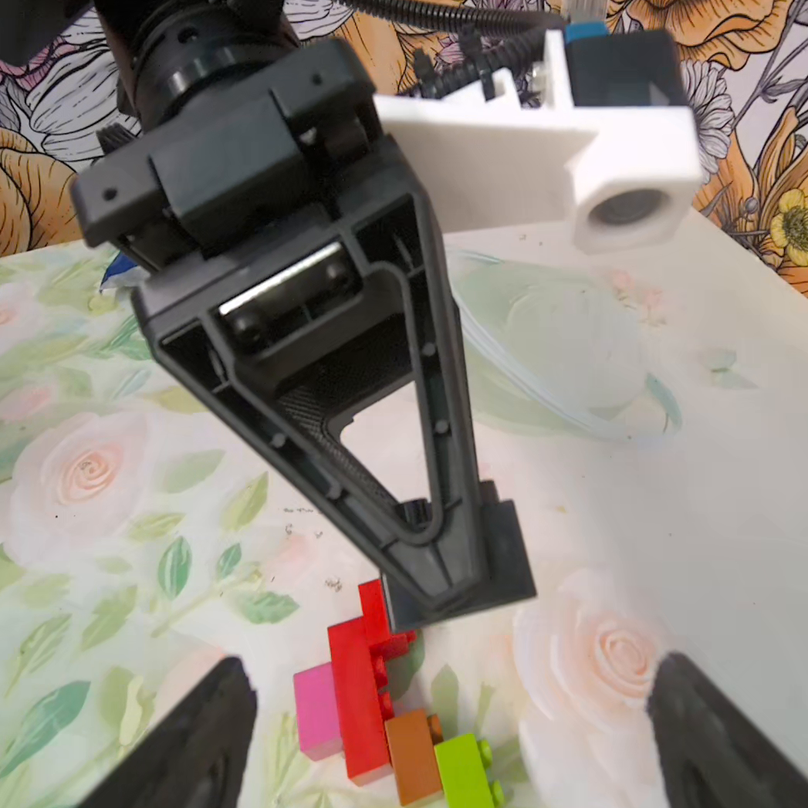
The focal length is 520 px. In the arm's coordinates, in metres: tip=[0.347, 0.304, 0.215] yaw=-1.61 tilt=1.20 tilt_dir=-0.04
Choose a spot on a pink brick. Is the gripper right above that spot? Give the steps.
Pink brick: pixel (318, 718)
Where the gripper would land: (456, 793)
Error right in the picture ~ -0.065 m
Error up in the picture ~ 0.026 m
Picture right, in the arm's axes = (cos(yaw), sin(yaw)) = (cos(-1.61), sin(-1.61)) = (-0.039, -0.999)
Picture up, in the arm's axes = (-sin(yaw), cos(yaw)) = (0.999, -0.039)
Move = error right * picture right + error up * picture up = -0.065 * (-0.039, -0.999) + 0.026 * (0.999, -0.039) = (0.029, 0.064) m
Target = tip + move = (0.347, 0.304) + (0.029, 0.064) = (0.376, 0.368) m
Length of the move = sqrt(0.029**2 + 0.064**2) = 0.070 m
Lined up (within 0.02 m)? 0.070 >= 0.02, so no
